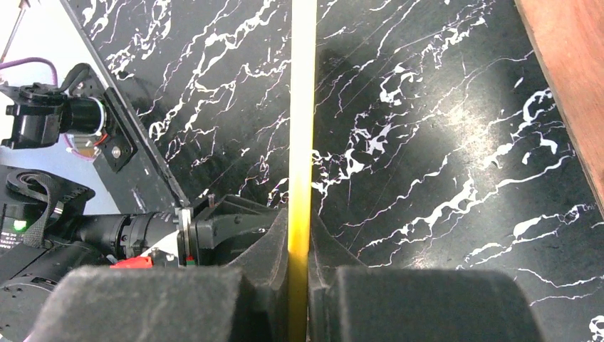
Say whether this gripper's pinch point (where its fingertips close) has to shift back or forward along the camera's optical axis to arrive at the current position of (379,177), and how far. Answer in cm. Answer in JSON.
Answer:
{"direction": "forward", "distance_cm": 19.1}

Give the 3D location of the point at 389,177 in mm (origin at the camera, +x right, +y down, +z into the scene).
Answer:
(95, 4, 336)

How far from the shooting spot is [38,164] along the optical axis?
0.645 metres

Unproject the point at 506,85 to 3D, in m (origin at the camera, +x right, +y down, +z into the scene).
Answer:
(0.188, -0.082, 0.282)

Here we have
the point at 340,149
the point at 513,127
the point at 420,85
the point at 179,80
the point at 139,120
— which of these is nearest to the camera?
the point at 513,127

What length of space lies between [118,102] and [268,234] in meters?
0.528

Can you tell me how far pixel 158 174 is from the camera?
49.4 cm

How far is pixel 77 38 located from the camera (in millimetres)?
548

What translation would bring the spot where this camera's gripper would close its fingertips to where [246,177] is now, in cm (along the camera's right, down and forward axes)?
(-6.8, -1.4, 26.8)

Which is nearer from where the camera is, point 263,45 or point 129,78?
point 263,45

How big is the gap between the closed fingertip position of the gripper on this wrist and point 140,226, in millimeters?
190

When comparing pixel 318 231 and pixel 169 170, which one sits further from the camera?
pixel 169 170

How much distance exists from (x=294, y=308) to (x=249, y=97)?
1.150 ft

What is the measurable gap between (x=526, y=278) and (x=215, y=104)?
0.410 metres

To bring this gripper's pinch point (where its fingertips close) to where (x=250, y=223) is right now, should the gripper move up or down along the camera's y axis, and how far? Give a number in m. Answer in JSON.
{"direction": "down", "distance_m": 0.029}

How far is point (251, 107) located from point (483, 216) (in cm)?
29.5

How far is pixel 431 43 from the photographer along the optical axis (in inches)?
12.02

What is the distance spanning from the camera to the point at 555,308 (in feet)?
0.928

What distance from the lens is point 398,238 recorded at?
1.109ft

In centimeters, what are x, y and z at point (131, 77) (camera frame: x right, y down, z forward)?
(-27.7, -15.7, 49.7)

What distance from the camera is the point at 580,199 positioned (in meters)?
0.267

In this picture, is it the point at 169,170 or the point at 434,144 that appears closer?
the point at 434,144

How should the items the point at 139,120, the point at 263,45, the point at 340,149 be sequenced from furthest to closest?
1. the point at 139,120
2. the point at 263,45
3. the point at 340,149

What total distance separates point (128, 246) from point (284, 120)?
0.218 m

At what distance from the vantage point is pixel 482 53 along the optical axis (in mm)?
288

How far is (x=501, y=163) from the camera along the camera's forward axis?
29.0cm

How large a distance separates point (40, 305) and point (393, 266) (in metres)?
0.309
